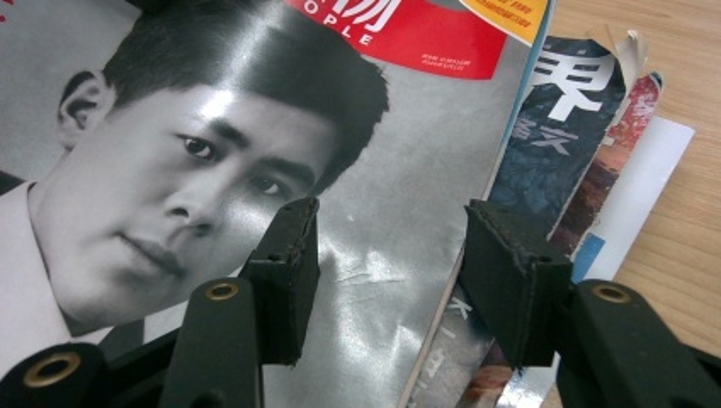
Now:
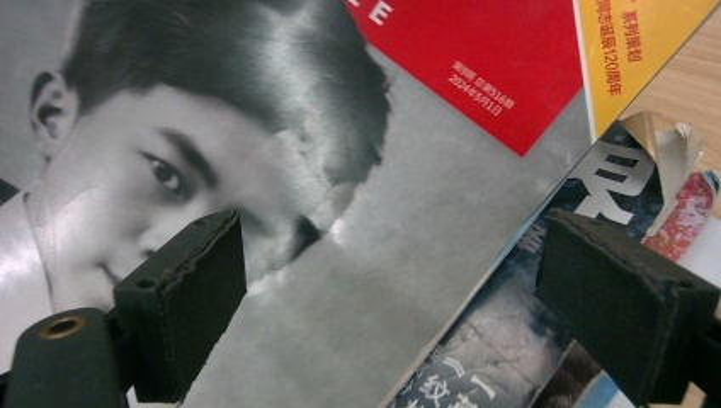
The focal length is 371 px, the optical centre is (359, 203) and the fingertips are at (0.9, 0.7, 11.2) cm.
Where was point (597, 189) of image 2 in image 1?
[570, 89]
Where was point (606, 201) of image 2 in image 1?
[578, 97]
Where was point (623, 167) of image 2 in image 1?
[587, 72]
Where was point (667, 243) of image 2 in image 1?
[627, 130]
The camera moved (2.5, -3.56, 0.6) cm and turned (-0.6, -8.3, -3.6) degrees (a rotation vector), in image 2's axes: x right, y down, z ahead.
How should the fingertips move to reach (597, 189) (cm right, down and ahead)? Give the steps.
In image 1: (570, 89)
Lens distortion: small
Without the rotation = (570, 89) rotated by (0.6, 8.3, 3.6) degrees = (657, 89)
Parallax in y = 89 - 189 = -100 px
Pixels from centre = 89 - 203 = -114 px
Depth = (focal length * move down - pixels from centre * move ahead) / parallax = (371 * (-3.56) - (-114) * 0.6) / (-100) = (-1320.76 - (-68.4)) / (-100) = -1252.36 / (-100) = 12.5 cm
Right of the camera = (x - centre x) * depth / focal length = (597 - 359) * 12.5 / 371 = 8.0 cm
Down from the camera = (y - centre y) * depth / focal length = (189 - 203) * 12.5 / 371 = -0.5 cm
From the fingertips = (right, down, depth) - fingertips = (8.0, -0.5, 12.5) - (0.9, 0.7, 11.2) = (7.1, -1.2, 1.3) cm
Between the fingers? no
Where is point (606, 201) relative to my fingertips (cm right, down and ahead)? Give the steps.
In image 1: (578, 97)
Lens distortion: small
Without the rotation = (578, 97) rotated by (0.6, 8.3, 3.6) degrees = (666, 98)
Parallax in y = 98 - 201 = -103 px
Pixels from centre = 98 - 203 = -105 px
Depth = (focal length * move down - pixels from centre * move ahead) / parallax = (371 * (-3.56) - (-105) * 0.6) / (-103) = (-1320.76 - (-63)) / (-103) = -1257.76 / (-103) = 12.2 cm
Right of the camera = (x - centre x) * depth / focal length = (606 - 359) * 12.2 / 371 = 8.1 cm
Down from the camera = (y - centre y) * depth / focal length = (201 - 203) * 12.2 / 371 = -0.1 cm
From the fingertips = (right, down, depth) - fingertips = (8.1, -0.1, 12.2) - (0.9, 0.7, 11.2) = (7.2, -0.8, 1.0) cm
Between the fingers? no
